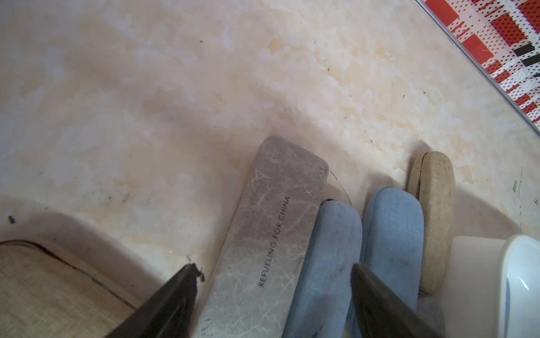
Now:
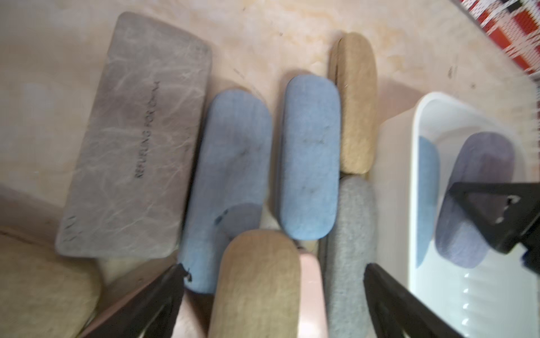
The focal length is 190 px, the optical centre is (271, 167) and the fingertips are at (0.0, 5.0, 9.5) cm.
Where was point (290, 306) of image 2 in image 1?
out of view
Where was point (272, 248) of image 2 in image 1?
out of view
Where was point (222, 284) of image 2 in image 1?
out of view
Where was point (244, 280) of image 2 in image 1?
out of view
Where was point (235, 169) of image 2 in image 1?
[334, 285]
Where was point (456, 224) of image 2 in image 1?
out of view
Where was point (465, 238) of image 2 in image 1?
out of view
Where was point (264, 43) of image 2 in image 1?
[357, 149]
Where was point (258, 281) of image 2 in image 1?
out of view
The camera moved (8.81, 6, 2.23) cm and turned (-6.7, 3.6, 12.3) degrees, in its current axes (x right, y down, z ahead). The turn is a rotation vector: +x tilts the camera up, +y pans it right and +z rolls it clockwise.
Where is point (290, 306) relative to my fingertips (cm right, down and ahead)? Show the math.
In image 1: out of view, so can't triangulate
Depth ≈ 12.5 cm
Right of the camera ≈ 1.2 cm
Down from the camera ≈ 8.6 cm
Offset = (right, down, depth) - fingertips = (1.2, 8.6, 12.5) - (0.0, 5.0, 9.5) = (1.2, 3.6, 3.0) cm
Between the fingers? no
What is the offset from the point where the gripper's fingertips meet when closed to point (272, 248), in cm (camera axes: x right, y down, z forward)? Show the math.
In image 1: out of view, so can't triangulate
Depth ≈ 13.2 cm
Right of the camera ≈ 0.1 cm
Down from the camera ≈ 5.3 cm
Offset = (right, down, depth) - fingertips = (0.1, 5.3, 13.2) - (0.0, 5.0, 9.5) = (0.1, 0.3, 3.7) cm
Between the fingers? no
